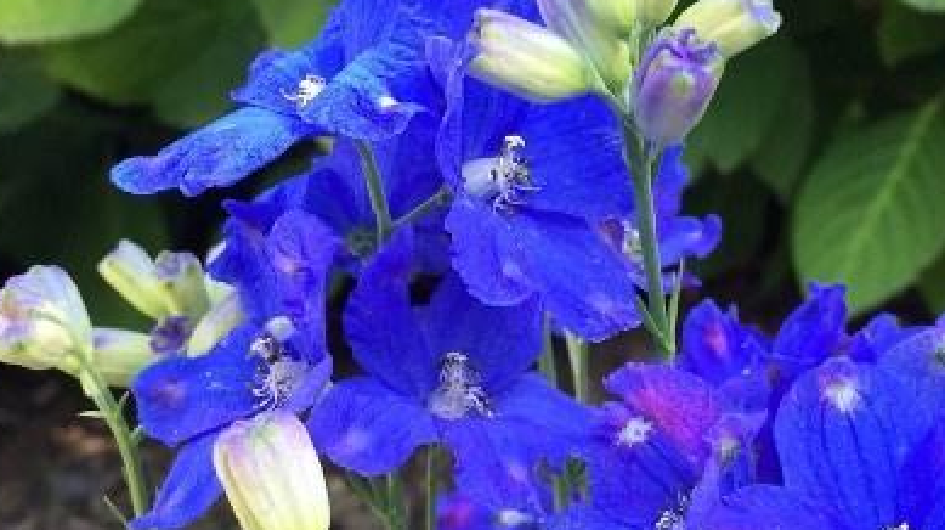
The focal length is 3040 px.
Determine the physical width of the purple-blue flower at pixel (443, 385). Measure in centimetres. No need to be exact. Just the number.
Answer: 3
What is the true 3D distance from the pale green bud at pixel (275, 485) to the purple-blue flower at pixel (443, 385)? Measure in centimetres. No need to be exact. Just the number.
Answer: 4
